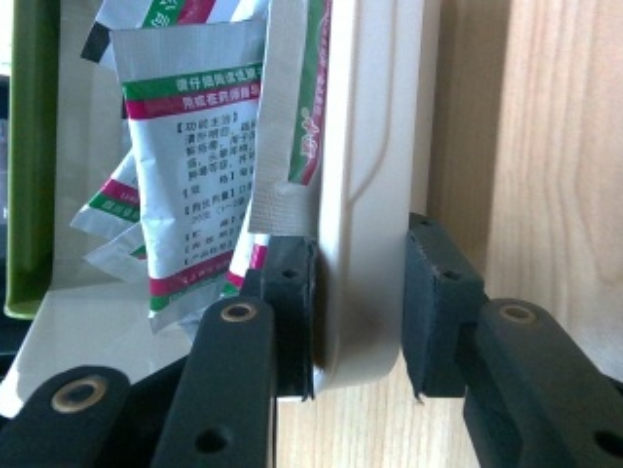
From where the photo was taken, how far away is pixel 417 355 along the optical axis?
8.1cm

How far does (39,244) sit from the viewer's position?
0.170m

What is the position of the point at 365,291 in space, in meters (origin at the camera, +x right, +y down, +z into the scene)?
(0.011, 0.012, 0.089)

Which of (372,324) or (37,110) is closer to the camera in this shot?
(372,324)

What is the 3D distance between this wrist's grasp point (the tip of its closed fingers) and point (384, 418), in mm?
86

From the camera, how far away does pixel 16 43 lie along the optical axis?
0.158 meters

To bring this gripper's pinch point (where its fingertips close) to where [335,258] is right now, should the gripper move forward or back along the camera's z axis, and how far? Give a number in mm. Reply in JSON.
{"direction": "back", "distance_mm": 26}

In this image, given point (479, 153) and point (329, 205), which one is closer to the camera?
point (329, 205)

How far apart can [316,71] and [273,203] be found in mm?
30

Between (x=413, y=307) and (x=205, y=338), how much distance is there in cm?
4.2

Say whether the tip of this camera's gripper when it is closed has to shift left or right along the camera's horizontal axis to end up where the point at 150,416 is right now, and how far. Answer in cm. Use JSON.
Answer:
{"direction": "left", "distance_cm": 3.4}

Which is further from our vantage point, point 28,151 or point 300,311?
point 28,151

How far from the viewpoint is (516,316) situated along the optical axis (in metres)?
0.071

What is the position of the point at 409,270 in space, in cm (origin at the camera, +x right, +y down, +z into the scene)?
(2.1, 0.8, 8.9)

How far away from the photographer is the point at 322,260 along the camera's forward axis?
90 mm

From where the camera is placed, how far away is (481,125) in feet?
0.417

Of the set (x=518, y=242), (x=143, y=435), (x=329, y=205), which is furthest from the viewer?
(x=518, y=242)

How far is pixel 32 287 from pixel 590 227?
189 millimetres

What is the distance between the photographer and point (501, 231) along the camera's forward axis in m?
0.120

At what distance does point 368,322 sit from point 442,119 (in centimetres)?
8.3

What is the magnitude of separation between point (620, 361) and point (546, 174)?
0.047 m

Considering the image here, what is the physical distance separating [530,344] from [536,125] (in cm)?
7.2

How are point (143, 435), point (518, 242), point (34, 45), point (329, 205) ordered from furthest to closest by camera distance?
point (34, 45) → point (518, 242) → point (329, 205) → point (143, 435)

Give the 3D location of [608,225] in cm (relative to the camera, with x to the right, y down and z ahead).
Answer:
(6.8, -0.2, 9.5)

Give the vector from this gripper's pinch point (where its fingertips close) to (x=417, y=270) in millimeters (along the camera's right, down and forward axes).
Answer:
(11, -1, -31)

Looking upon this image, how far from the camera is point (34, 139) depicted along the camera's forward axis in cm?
16.4

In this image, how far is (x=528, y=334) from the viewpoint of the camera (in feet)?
0.210
